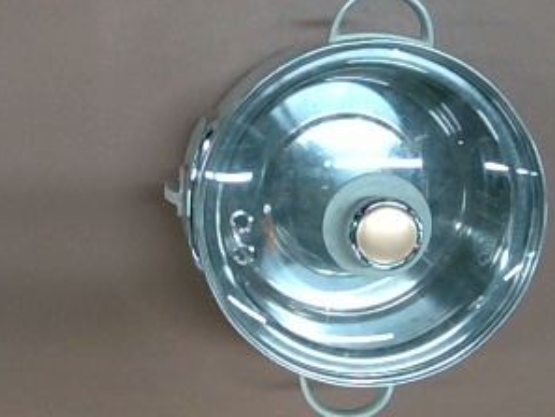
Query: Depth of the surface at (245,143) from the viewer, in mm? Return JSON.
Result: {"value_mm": 534}
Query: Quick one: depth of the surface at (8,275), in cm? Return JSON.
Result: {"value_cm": 61.8}
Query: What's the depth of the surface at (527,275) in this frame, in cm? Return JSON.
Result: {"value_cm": 52.3}
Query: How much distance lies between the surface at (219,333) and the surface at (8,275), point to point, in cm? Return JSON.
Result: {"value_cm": 19.2}
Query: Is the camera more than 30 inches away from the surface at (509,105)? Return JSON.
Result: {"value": false}
